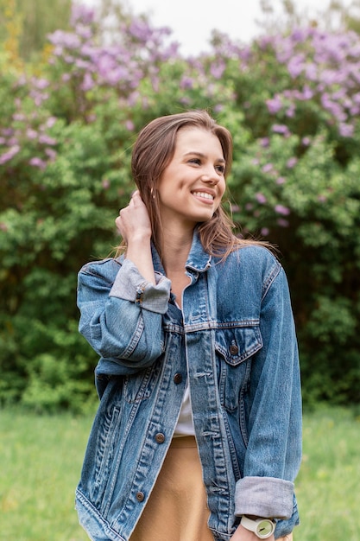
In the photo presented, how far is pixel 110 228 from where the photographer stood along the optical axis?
7531 millimetres

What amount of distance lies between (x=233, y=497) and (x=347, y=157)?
258 inches

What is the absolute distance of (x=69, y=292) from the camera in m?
7.89

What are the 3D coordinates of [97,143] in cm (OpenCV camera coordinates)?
(-84, -130, 733)

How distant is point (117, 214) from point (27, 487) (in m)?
3.55

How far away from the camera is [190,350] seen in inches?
74.9

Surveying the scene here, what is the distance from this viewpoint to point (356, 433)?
20.8 ft

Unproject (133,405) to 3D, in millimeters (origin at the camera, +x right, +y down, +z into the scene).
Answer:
(-128, 371, 1976)

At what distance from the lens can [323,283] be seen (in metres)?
8.48

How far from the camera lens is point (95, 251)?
25.1 feet

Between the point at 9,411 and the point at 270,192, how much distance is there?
11.2 feet

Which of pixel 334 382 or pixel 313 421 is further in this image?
pixel 334 382

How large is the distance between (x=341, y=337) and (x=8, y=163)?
415 cm

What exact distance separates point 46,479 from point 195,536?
327 centimetres

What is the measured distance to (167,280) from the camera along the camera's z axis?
6.45ft

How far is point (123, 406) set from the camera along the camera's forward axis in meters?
2.01

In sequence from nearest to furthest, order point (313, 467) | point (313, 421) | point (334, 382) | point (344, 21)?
point (313, 467) < point (313, 421) < point (334, 382) < point (344, 21)

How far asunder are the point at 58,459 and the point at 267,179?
329cm

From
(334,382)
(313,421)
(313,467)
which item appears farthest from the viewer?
(334,382)

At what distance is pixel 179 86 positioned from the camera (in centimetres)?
739

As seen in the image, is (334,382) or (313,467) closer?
(313,467)

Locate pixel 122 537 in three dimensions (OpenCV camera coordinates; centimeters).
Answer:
(-15, 71, 192)

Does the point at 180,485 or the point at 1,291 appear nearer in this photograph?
the point at 180,485
